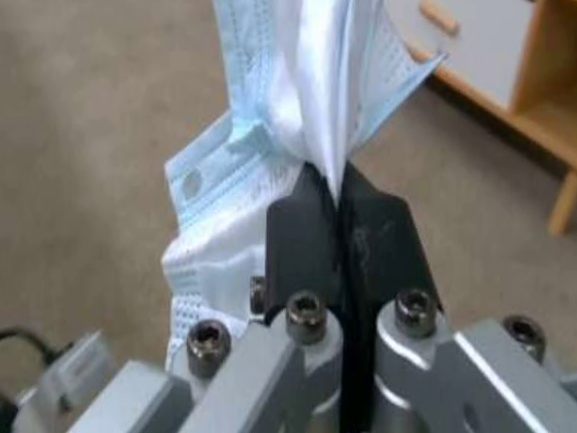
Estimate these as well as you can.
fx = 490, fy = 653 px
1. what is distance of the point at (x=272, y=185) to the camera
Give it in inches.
Roughly 5.5 inches.
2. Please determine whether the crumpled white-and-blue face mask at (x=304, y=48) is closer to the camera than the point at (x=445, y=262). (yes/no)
Yes.
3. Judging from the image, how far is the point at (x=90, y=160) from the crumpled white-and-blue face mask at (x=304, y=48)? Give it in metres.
Roughly 1.139 metres.
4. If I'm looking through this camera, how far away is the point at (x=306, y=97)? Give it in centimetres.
Roughly 12.5 centimetres.
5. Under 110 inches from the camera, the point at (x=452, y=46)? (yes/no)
Yes.
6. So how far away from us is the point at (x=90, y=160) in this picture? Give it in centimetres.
Roughly 115.8 centimetres.
